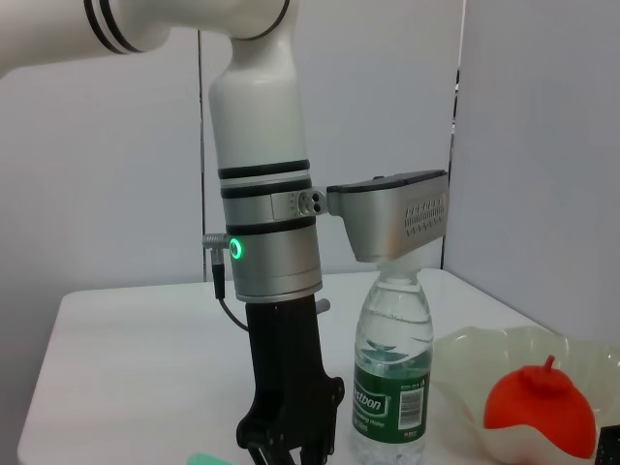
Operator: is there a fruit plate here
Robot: yes
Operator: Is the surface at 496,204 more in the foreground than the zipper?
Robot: not found
